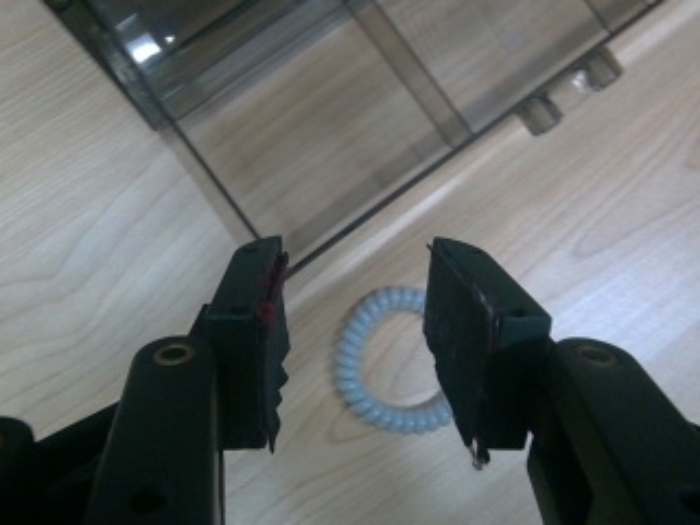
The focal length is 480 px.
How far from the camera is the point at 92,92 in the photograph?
7.56 inches

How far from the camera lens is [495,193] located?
19.3 cm

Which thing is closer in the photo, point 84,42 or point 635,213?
point 84,42

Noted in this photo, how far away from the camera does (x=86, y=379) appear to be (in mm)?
176

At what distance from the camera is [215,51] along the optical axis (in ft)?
0.644

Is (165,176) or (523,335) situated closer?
(523,335)

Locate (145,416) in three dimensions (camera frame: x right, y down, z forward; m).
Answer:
(-0.026, 0.020, 0.058)

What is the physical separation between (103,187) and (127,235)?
0.076 feet

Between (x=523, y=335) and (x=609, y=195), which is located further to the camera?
(x=609, y=195)

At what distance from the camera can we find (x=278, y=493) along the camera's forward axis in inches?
6.84

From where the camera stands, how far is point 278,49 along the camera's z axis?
19.8cm

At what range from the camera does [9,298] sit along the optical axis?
0.179 meters

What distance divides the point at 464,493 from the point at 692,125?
0.560ft

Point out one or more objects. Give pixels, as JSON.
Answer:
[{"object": "white coiled hair tie", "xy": [390, 362]}]

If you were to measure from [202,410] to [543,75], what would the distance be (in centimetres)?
19.7

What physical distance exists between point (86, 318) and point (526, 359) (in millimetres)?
167

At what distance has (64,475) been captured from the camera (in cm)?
6.1

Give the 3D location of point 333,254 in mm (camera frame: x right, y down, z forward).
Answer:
(-7, -3, 187)
